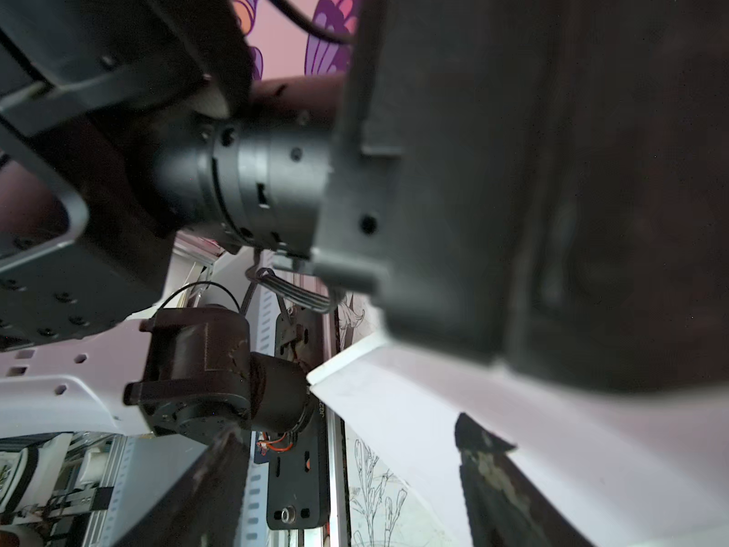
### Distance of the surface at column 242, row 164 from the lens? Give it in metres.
0.09 m

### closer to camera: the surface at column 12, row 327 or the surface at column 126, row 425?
The surface at column 12, row 327

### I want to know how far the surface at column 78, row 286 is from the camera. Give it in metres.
0.10 m

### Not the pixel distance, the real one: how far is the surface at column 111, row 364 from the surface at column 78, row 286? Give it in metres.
0.12 m

